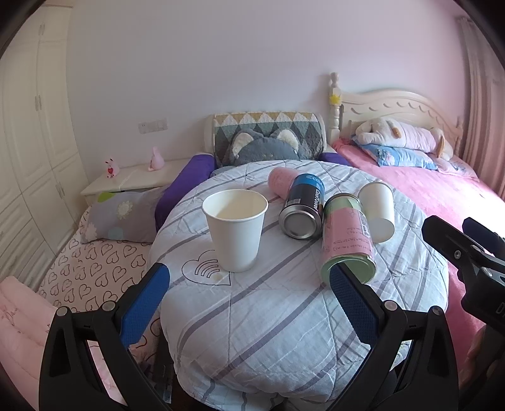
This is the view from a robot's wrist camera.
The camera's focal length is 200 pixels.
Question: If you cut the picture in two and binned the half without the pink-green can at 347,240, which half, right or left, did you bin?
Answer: left

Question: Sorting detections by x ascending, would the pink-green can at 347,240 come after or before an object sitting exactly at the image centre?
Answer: after

